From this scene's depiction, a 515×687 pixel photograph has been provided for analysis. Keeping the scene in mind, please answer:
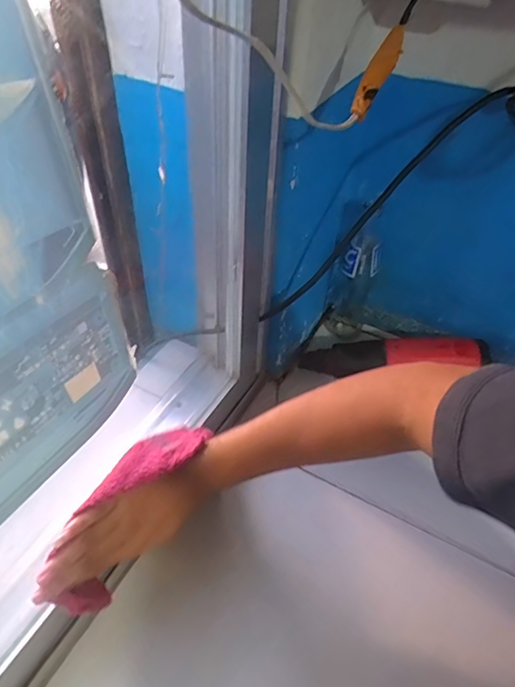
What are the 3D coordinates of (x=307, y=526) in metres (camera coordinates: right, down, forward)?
(0.062, 0.228, 0.628)

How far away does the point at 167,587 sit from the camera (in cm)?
59.0

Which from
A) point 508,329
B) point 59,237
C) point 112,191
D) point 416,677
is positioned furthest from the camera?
point 508,329

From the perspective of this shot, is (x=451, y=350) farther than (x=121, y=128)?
Yes

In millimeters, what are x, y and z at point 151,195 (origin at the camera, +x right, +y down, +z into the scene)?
(-140, -193, 652)

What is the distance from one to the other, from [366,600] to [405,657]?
0.218ft

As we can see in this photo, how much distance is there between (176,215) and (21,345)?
0.36 metres

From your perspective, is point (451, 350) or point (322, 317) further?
point (322, 317)

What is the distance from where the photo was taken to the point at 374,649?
541mm

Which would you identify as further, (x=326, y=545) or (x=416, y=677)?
(x=326, y=545)

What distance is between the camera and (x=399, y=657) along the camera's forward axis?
1.750 ft

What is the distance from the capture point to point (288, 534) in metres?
0.62

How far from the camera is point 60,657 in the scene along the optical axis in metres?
0.53

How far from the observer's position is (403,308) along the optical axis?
2.939ft

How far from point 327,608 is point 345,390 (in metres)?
0.31

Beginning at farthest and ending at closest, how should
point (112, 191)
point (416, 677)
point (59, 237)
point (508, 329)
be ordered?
point (508, 329)
point (112, 191)
point (416, 677)
point (59, 237)

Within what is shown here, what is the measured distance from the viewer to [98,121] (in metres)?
0.63

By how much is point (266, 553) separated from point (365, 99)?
50.5 cm

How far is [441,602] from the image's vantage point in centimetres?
57.5

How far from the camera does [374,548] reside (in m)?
0.61

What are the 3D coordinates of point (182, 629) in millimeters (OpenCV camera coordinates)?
(-85, 320, 565)

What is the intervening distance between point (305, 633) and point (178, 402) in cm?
33.9

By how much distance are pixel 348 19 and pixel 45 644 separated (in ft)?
2.39
